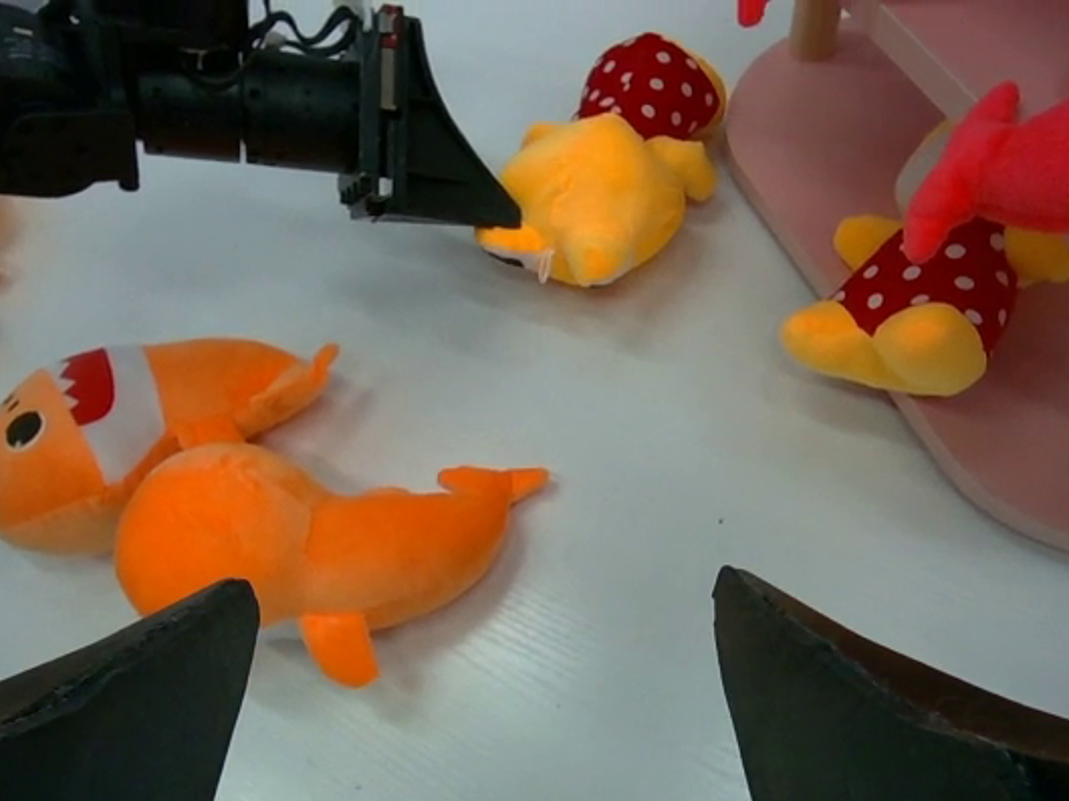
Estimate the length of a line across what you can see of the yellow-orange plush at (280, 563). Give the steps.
Real size ≈ 18.4 cm
Edges: (115, 550), (479, 580)
Apparent size = √((479 - 115)² + (580 - 550)²) = 365 px
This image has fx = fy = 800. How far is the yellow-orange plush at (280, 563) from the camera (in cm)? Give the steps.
Distance from the camera = focal length × real size / apparent size = 800 × 18.4 / 365 = 40.3 cm
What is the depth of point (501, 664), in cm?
42.6
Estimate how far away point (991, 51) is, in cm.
28.2
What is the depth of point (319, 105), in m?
0.40
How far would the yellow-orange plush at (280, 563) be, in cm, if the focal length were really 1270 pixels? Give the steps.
Distance from the camera = focal length × real size / apparent size = 1270 × 18.4 / 365 = 64.0 cm
